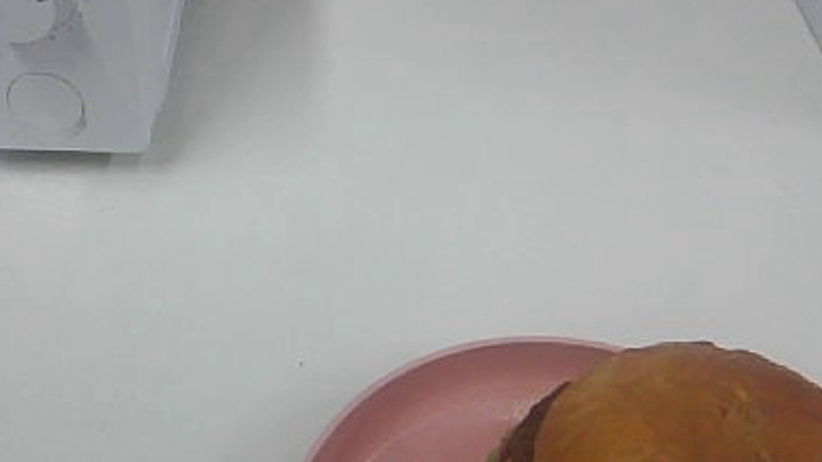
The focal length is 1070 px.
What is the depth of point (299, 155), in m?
0.533
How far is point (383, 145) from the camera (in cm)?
53.9
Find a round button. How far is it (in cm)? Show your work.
Pixel: (43, 102)
Endpoints: (9, 104), (82, 104)
Apparent span = 82 - 9 = 73 px
True span ~ 3.4 cm
Distance from the camera = focal length * true span / apparent span = 1070 * 3.4 / 73 = 49.8 cm
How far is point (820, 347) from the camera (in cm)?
44.6
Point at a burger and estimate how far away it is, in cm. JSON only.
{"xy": [722, 428], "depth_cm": 28.9}
